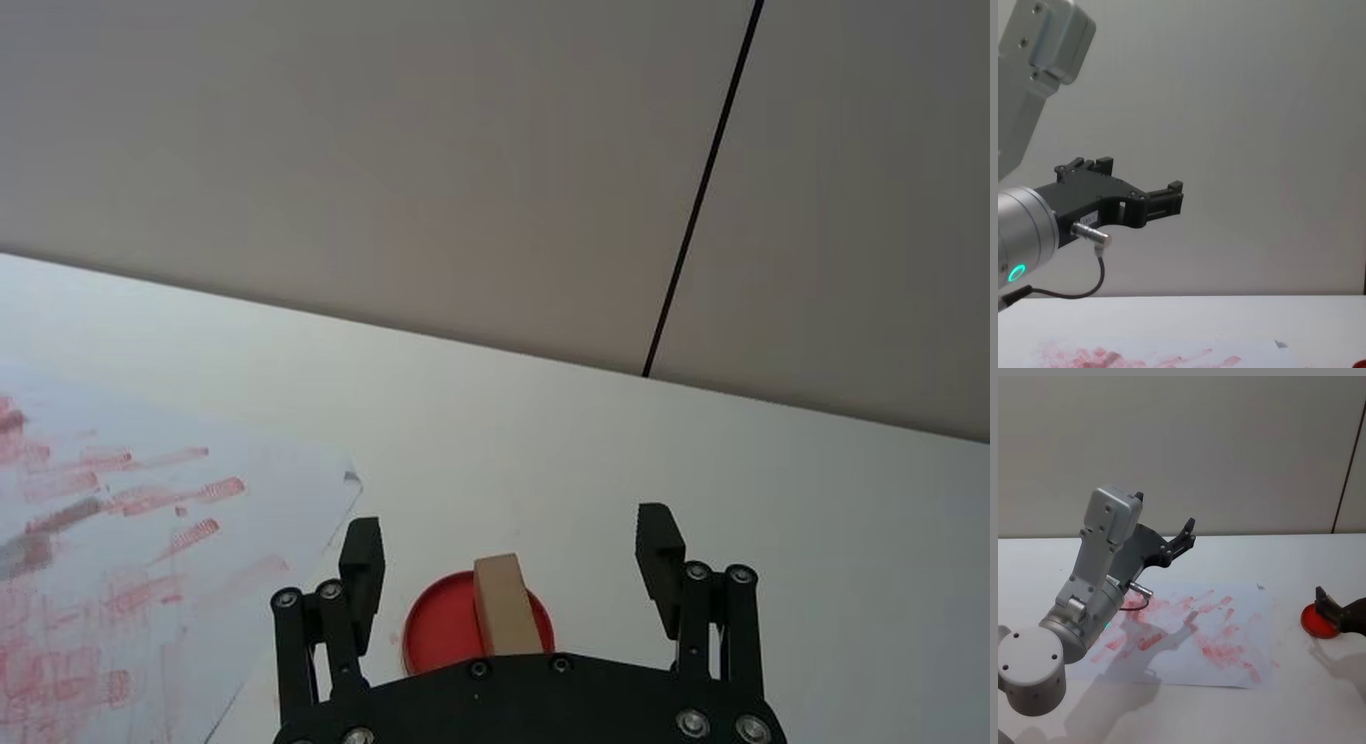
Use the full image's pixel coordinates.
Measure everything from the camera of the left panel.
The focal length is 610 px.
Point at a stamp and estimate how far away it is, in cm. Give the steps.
Location: (499, 606)
Edge pixels: (478, 613), (529, 601)
Apparent size = √((529 - 478)² + (613 - 601)²) = 52 px
True size ≈ 2.2 cm
Depth = focal length × true size / apparent size = 610 × 2.2 / 52 = 25.8 cm
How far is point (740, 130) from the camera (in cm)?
36.5
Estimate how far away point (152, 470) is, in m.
0.31
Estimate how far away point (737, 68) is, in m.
0.35
